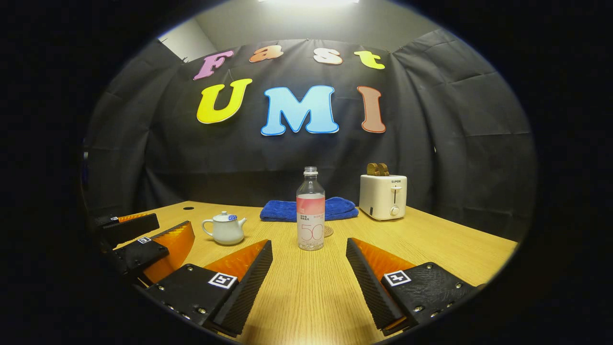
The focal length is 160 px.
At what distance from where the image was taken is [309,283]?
0.18 m

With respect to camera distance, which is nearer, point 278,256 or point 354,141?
point 278,256

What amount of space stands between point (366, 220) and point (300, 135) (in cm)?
49.2

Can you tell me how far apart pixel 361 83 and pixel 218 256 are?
1.04m

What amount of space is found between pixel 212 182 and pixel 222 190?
0.07 m

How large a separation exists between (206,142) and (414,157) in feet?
3.69

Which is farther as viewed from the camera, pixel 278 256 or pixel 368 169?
pixel 368 169

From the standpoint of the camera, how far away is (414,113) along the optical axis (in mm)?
667

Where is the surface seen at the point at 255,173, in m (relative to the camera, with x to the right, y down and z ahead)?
(-0.246, -0.016, 0.686)

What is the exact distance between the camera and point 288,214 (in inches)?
19.53

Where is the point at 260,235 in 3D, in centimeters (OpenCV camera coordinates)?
(-12.7, 18.1, 36.9)

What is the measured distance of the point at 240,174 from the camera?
26.97 inches

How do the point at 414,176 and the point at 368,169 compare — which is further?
the point at 414,176

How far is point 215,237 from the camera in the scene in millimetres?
281

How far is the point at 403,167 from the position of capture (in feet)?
2.25

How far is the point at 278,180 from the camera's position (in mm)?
687

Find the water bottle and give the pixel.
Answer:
(310, 216)

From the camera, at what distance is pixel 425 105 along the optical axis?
610 mm

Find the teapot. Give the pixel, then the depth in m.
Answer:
(225,228), 0.286 m
